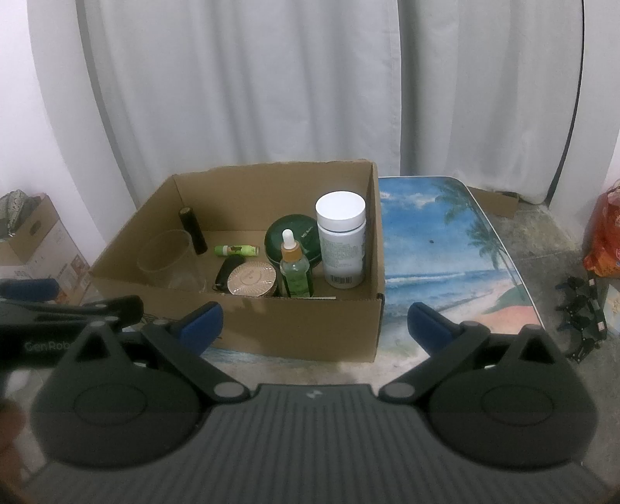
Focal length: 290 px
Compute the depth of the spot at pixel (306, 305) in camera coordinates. The camera is 21.2 cm from the spot at pixel (306, 305).
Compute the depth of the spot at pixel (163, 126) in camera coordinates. The camera is 103.9 cm from the spot at pixel (163, 126).
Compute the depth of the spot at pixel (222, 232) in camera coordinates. The camera is 46.2 cm from the spot at pixel (222, 232).
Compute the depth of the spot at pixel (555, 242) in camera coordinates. The camera is 98.1 cm from the spot at pixel (555, 242).
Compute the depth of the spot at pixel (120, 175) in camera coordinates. The camera is 112.8 cm from the spot at pixel (120, 175).
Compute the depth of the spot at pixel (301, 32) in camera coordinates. The camera is 81.0 cm from the spot at pixel (301, 32).
